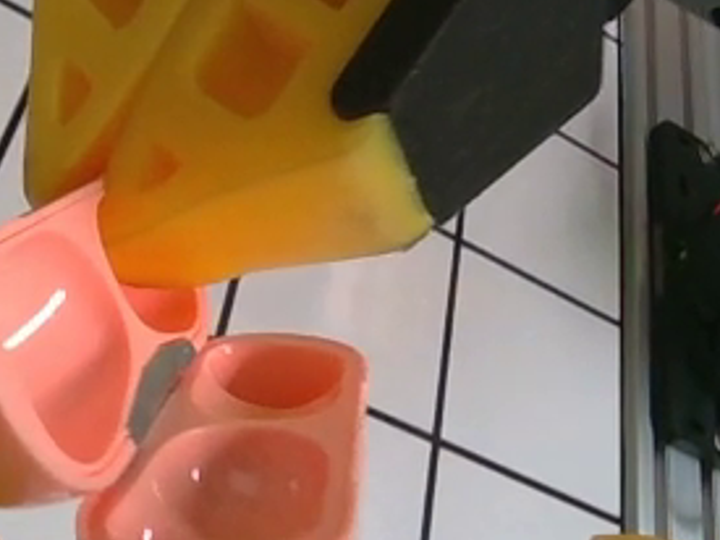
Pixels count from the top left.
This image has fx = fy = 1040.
The spot at (92, 373) lies at roughly 9.4cm from the camera.
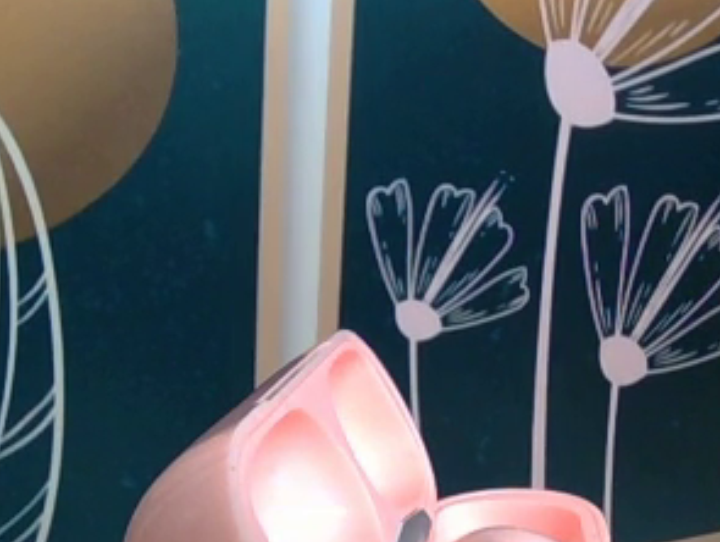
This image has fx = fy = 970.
The spot at (72, 267) lies at roughly 45.5cm from the camera.
